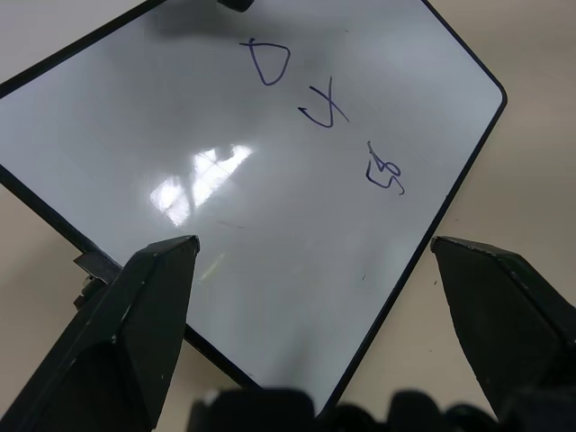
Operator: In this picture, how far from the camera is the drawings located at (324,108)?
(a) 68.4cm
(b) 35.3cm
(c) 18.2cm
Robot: c
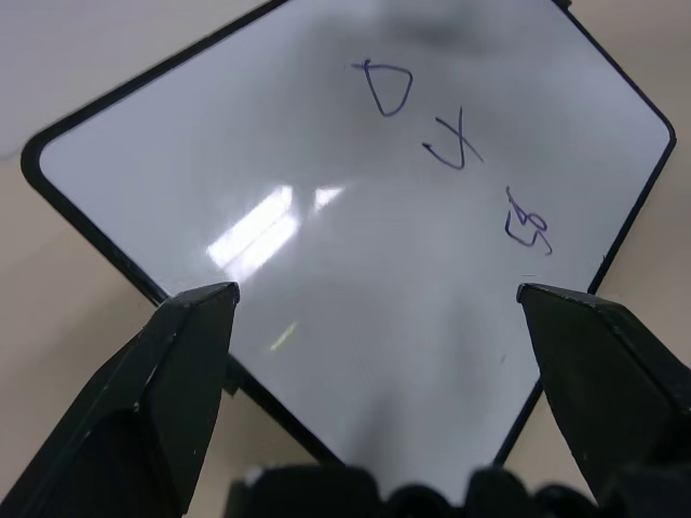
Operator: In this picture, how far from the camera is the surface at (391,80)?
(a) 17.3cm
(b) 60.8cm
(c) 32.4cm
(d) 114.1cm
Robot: a
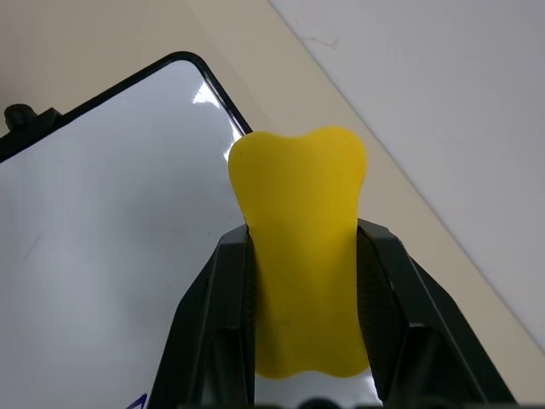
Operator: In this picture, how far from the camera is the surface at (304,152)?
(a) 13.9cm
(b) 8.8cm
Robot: b
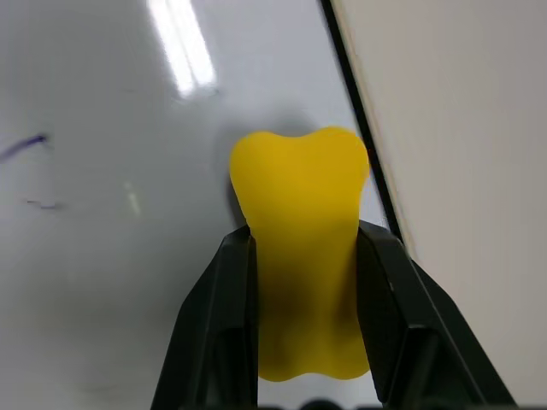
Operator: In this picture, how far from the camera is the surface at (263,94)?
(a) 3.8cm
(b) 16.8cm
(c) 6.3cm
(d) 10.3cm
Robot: d
